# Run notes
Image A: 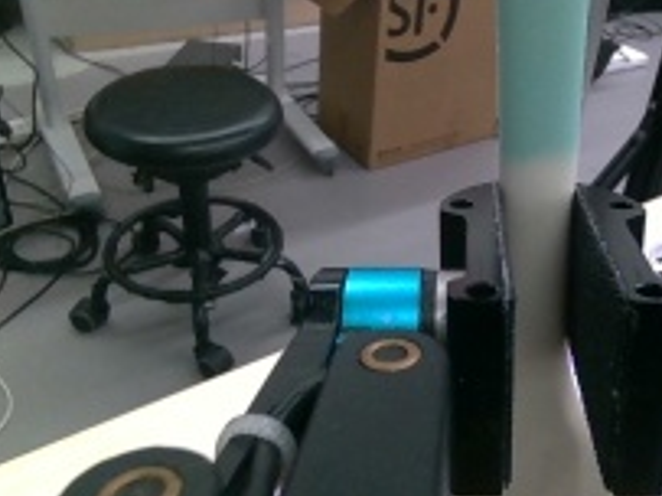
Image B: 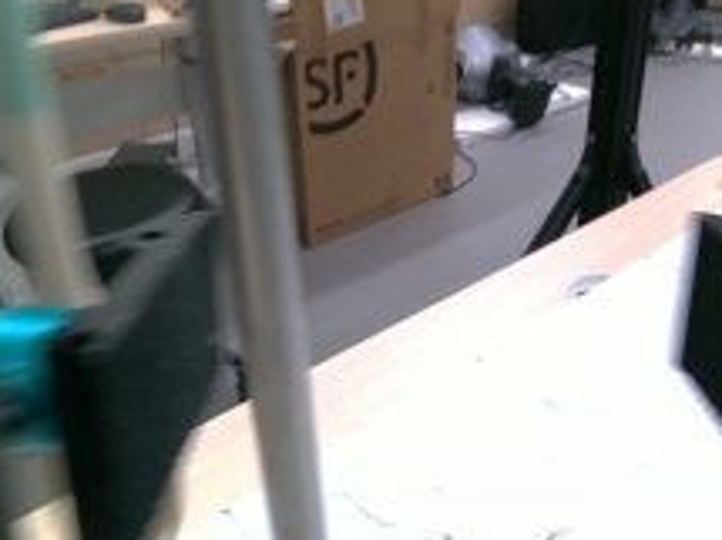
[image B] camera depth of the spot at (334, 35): 6 feet
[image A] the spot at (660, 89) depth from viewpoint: 5 feet
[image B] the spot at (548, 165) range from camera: 8 feet
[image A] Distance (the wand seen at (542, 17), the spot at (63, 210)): 6 feet
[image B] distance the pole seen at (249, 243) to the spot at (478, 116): 8 feet
